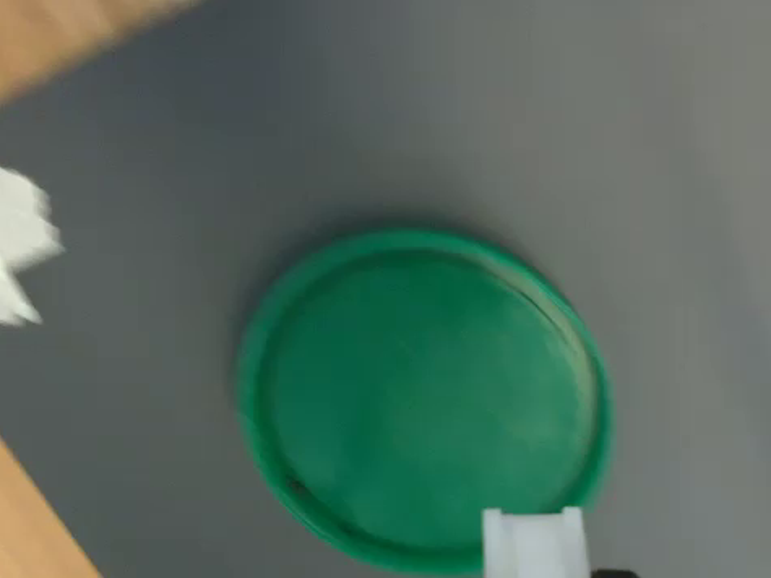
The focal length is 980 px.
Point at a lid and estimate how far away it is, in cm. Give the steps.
Position in the image: (424, 382)
Edges: (273, 486), (566, 304)
Apparent span = √((566 - 273)² + (486 - 304)²) = 345 px
Actual span ≈ 8.5 cm
Distance = focal length × actual span / apparent span = 980 × 8.5 / 345 = 24.1 cm
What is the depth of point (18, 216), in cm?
22.0
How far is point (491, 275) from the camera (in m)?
0.22
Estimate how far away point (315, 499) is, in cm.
24.7
